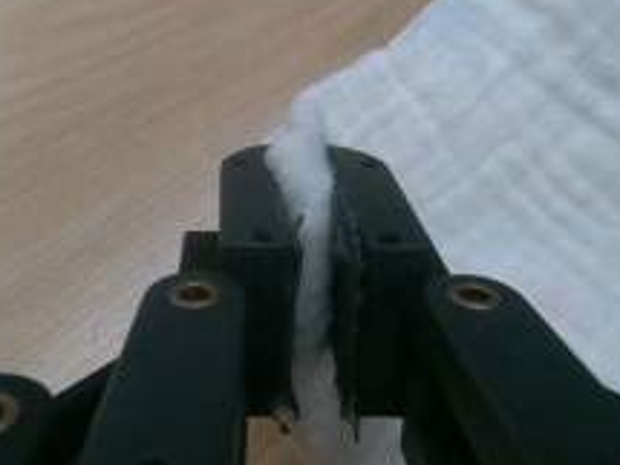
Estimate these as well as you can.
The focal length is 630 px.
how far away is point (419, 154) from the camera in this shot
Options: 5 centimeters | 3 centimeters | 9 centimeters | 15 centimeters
15 centimeters
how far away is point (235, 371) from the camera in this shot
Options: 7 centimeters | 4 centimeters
7 centimeters
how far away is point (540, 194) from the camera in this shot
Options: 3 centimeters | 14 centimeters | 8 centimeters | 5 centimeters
14 centimeters
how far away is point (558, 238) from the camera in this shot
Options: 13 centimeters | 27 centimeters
13 centimeters
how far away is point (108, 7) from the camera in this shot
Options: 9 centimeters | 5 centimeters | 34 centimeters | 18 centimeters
18 centimeters
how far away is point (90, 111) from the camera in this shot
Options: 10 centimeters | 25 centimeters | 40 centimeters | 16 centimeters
16 centimeters
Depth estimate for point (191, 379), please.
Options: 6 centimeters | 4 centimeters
6 centimeters
